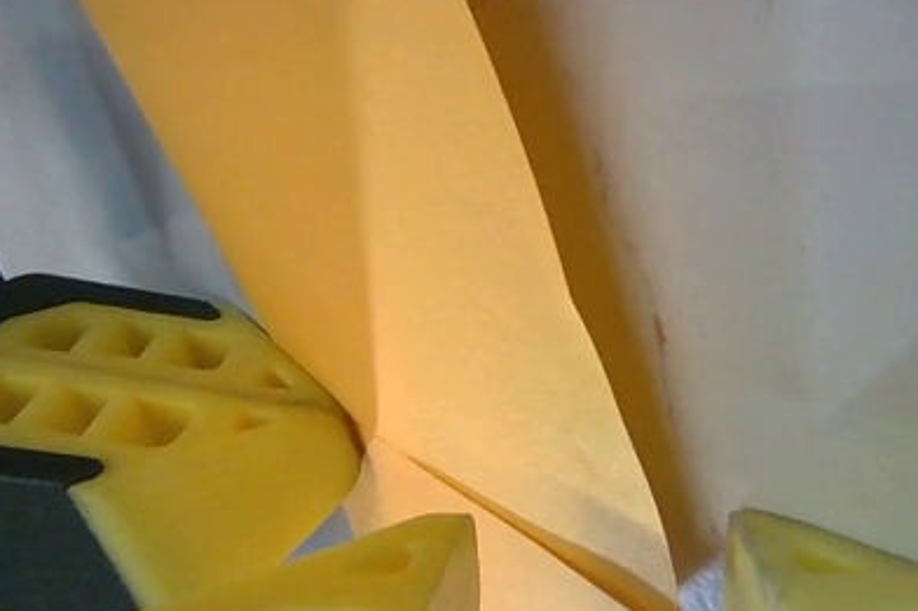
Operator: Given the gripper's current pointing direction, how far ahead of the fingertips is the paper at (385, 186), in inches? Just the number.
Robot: 1.1
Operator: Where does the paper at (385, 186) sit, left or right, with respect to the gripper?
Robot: left
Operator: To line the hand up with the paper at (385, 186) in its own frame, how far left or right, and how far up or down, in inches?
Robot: left by 1.0, up by 1.1
